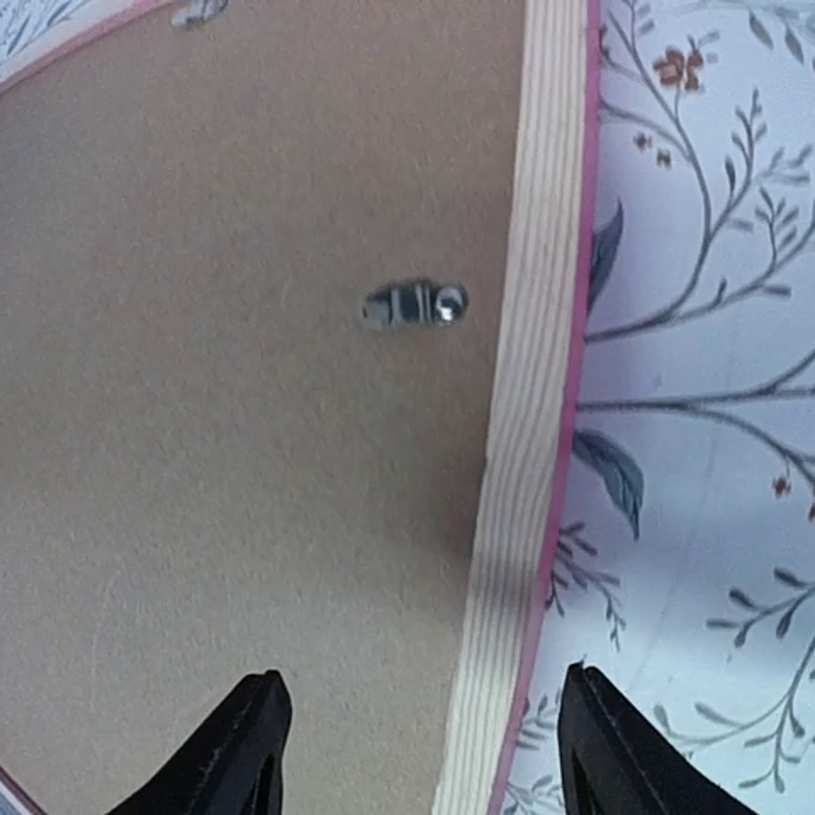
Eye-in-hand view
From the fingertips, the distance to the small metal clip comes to 89 mm.
